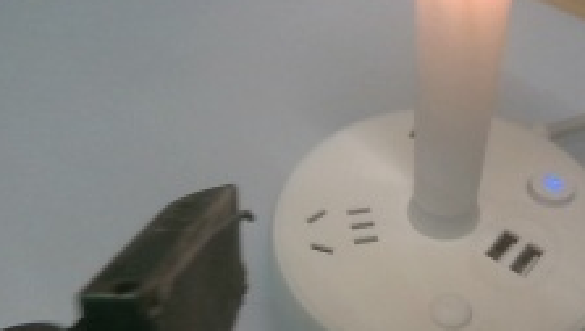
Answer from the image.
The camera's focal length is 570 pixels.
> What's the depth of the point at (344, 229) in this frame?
18.6 cm
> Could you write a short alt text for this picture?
A dark gripper reaches toward a round white power base with sockets, USB ports and an upright post on a pale blue-grey surface.
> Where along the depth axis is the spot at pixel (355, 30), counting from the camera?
32.9 cm
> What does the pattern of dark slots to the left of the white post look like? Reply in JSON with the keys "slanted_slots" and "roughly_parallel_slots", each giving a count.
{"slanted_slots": 2, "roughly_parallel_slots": 3}
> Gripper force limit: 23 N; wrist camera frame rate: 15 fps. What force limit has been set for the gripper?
23 N
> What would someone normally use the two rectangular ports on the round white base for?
They are USB ports, normally used for charging or powering devices such as phones.
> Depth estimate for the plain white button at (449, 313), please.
15.8 cm
